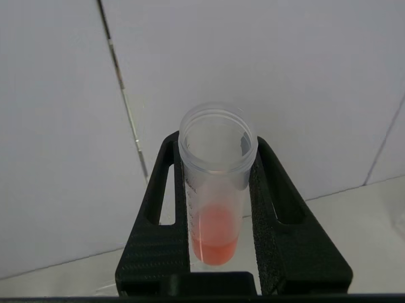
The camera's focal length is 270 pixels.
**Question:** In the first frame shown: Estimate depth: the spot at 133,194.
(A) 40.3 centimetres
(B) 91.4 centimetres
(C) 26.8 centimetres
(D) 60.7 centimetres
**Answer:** A

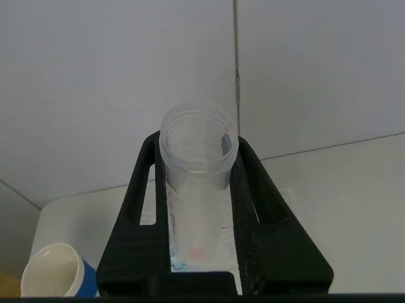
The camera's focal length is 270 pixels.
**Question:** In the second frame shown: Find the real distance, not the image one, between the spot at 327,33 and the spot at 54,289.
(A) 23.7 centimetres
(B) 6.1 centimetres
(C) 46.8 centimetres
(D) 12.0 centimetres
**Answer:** C

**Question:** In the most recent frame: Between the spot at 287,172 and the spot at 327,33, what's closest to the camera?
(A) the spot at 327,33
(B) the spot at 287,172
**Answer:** A

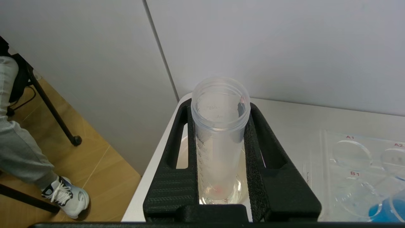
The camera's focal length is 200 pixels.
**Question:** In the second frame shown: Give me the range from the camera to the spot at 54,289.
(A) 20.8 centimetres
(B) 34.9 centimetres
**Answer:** B

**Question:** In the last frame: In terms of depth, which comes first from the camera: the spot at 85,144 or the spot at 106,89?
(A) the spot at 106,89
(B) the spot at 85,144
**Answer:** A

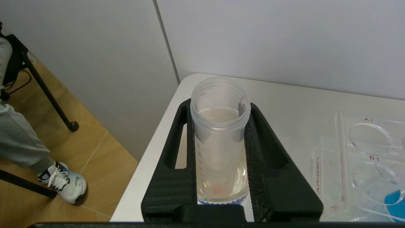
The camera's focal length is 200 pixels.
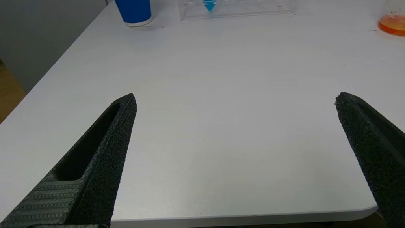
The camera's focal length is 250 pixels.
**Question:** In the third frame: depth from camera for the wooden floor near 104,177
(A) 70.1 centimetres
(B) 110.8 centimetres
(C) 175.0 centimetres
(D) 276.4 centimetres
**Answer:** B

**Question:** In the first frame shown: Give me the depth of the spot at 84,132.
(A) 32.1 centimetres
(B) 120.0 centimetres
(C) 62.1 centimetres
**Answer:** A

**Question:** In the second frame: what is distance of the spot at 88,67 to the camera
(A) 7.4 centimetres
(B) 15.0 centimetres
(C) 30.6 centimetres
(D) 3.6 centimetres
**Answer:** C

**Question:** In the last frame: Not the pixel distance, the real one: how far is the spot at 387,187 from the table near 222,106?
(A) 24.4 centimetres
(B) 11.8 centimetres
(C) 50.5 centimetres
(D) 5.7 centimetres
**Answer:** A

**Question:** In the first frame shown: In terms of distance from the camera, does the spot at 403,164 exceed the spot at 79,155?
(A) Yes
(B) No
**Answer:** A

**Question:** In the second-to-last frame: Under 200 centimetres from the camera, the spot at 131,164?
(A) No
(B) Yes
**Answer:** B

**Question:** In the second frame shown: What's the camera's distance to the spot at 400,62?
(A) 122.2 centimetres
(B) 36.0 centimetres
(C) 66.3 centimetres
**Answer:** B

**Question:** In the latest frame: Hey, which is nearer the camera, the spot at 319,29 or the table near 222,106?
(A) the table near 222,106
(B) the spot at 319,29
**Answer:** A

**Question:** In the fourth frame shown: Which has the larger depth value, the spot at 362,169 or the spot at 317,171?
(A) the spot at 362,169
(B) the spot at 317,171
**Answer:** B

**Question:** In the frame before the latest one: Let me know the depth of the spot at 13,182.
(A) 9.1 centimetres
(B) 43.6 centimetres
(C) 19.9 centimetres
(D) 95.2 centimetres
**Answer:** D

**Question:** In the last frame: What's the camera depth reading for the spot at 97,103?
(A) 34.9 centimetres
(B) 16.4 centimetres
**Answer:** A

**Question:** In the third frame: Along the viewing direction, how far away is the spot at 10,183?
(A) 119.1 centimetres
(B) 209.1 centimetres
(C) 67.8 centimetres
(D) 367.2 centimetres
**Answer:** A

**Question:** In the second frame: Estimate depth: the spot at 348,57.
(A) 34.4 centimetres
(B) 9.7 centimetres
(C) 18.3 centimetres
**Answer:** A

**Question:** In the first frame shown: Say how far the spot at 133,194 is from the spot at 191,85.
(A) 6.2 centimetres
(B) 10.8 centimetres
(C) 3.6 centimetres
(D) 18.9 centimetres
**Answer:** D

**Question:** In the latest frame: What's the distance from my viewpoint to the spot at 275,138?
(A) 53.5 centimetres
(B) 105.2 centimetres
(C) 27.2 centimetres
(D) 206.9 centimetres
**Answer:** C

